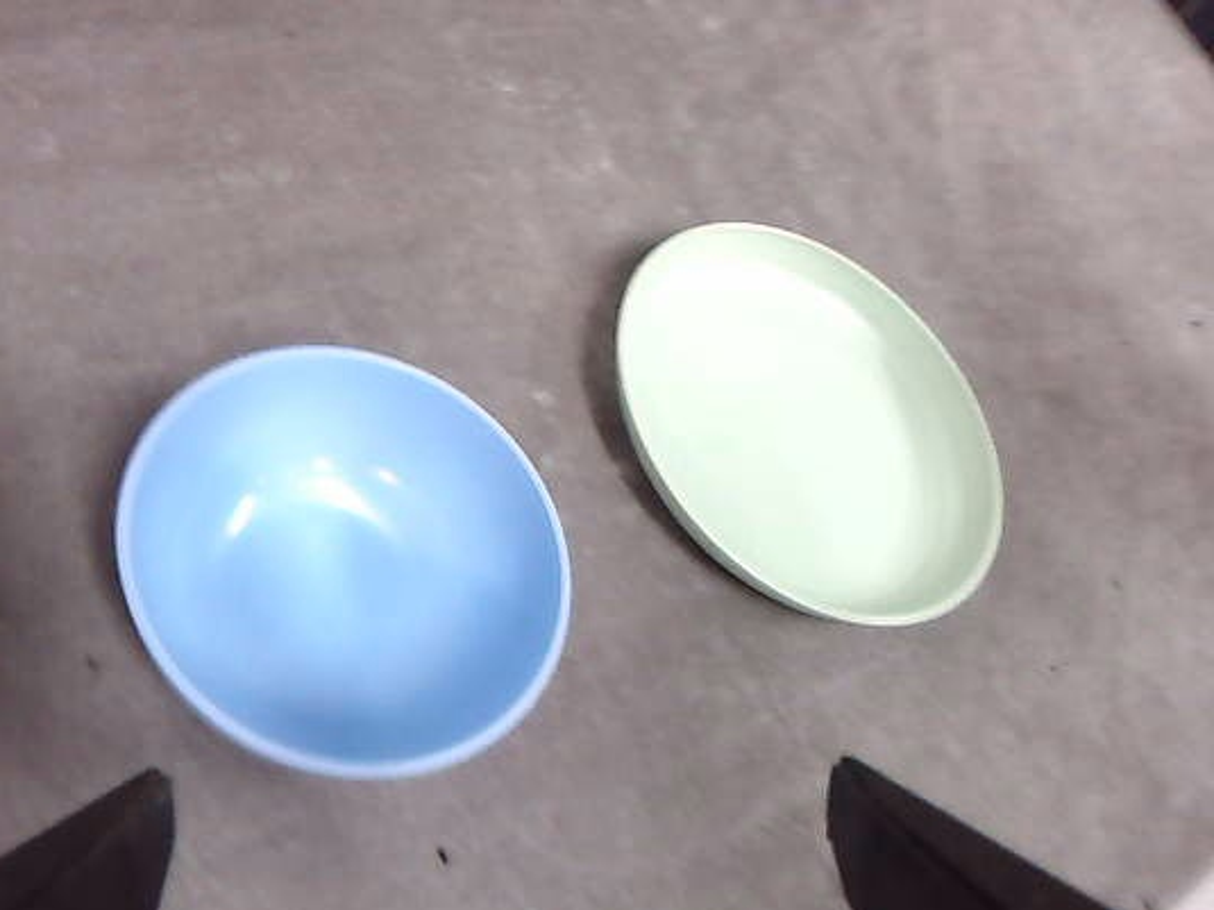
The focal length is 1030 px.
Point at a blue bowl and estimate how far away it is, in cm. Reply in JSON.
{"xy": [343, 554], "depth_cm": 35.3}
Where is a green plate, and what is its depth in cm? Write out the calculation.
Position in the image: (808, 425)
Edge pixels: (642, 263), (971, 592)
Size in the image = √((971 − 642)² + (592 − 263)²) = 465 px
Real size ≈ 20.2 cm
Depth = focal length × real size / size in the image = 1030 × 20.2 / 465 = 44.7 cm
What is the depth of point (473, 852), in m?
0.339
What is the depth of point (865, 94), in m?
0.633
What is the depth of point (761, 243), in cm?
49.3
